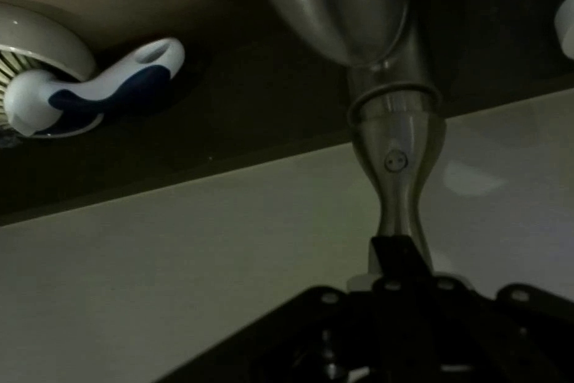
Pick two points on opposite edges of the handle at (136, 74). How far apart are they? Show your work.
True span ≈ 10.8 cm
Endpoints: (53, 107), (184, 56)
Apparent span = √((184 - 53)² + (107 - 56)²) = 141 px
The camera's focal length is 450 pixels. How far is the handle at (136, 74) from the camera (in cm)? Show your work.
Depth = focal length · true span / apparent span = 450 · 10.8 / 141 = 34.5 cm
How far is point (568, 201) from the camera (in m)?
0.30
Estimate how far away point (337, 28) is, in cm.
11.4
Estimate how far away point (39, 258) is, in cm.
43.8
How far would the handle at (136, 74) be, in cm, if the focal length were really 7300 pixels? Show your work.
Depth = focal length · true span / apparent span = 7300 · 10.8 / 141 = 559.1 cm
